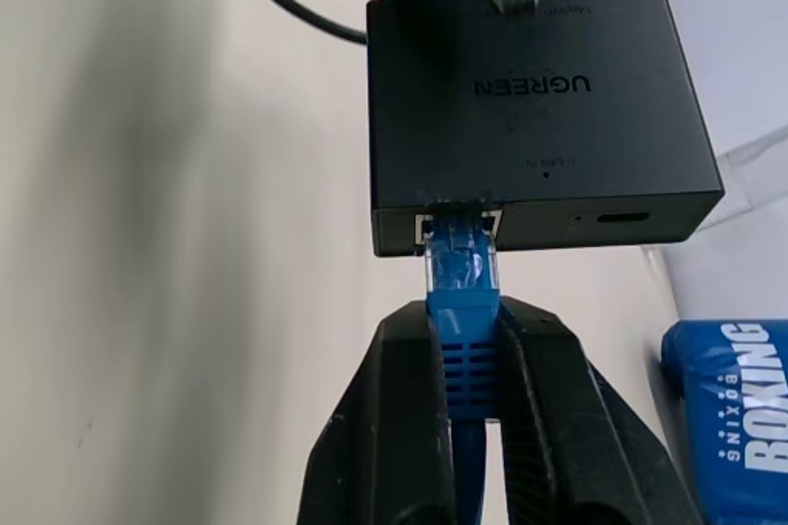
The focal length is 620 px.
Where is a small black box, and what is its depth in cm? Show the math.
Pixel: (557, 121)
Endpoints: (372, 129), (699, 112)
Apparent size = sqrt((699 - 372)**2 + (129 - 112)**2) = 327 px
True size ~ 6.3 cm
Depth = focal length * true size / apparent size = 620 * 6.3 / 327 = 11.9 cm
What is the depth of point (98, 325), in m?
0.16
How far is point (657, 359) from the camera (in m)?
0.74
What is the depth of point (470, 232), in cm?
10.8
